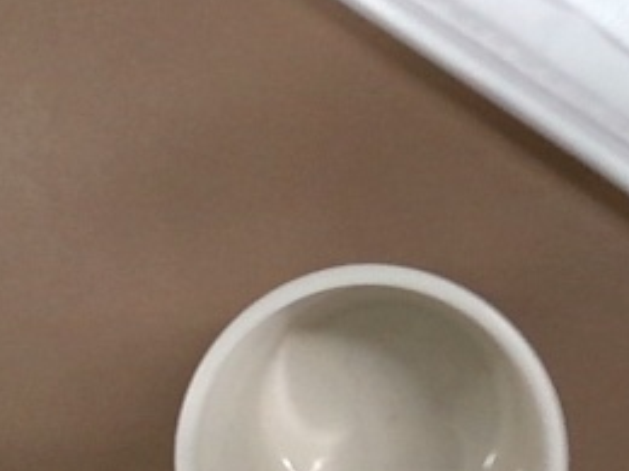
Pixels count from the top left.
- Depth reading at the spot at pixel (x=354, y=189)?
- Approximately 30.2 cm
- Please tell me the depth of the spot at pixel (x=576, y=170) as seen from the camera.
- Approximately 28.8 cm
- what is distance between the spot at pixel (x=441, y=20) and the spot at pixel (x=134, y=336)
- Approximately 14.1 cm
